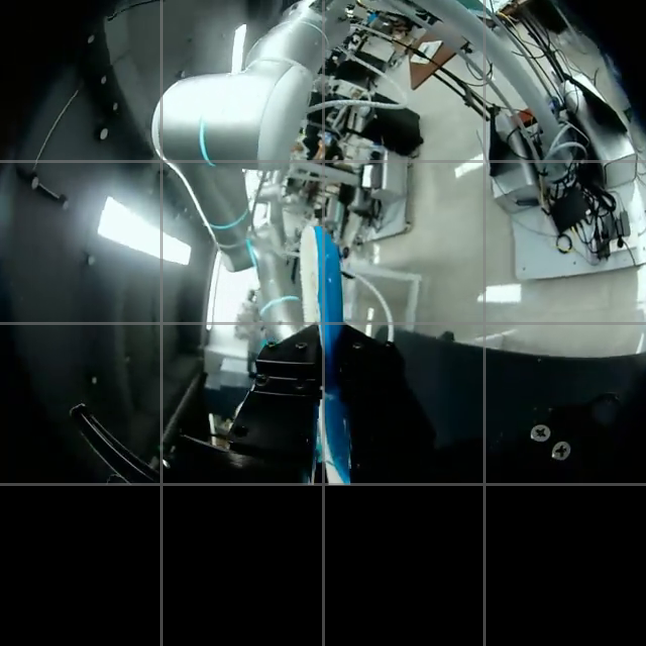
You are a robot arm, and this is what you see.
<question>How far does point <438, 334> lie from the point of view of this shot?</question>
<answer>~1.16 metres.</answer>
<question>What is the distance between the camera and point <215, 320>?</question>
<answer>~4.39 metres.</answer>
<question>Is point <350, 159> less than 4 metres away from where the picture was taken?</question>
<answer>Yes.</answer>
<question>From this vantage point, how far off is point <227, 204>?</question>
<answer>~0.32 metres.</answer>
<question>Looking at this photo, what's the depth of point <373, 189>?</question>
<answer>~1.77 metres.</answer>
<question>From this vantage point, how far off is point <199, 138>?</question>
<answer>~0.17 metres.</answer>
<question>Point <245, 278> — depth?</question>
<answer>~4.70 metres.</answer>
